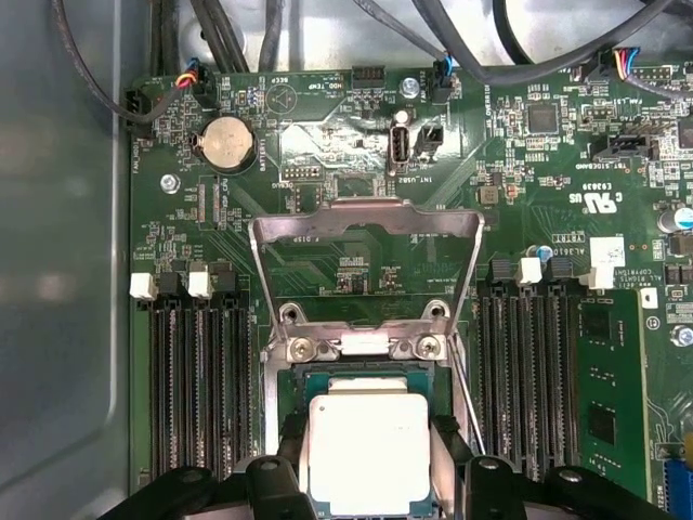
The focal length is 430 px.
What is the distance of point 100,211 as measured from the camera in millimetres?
152

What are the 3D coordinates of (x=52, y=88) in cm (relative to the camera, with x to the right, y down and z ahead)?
(-8.8, -5.3, 12.8)

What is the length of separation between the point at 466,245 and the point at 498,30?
0.298 feet

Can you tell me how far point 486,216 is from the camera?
0.164 meters

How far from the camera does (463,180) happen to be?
0.166 meters

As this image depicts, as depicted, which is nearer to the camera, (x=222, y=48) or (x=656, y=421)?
(x=656, y=421)

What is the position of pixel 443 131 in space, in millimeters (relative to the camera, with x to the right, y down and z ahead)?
(39, -52, 166)

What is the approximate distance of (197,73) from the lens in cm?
15.2

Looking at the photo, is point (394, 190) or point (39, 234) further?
point (394, 190)

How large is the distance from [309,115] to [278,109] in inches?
0.48

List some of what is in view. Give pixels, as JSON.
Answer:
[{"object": "cpu cover", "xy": [368, 212]}]

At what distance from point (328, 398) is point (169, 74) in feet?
0.495

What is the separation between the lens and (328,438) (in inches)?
6.04

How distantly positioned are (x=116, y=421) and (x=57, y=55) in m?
0.125

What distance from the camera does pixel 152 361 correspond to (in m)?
0.162

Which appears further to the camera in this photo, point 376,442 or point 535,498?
point 376,442

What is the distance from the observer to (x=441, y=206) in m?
0.166

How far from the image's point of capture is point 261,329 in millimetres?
163
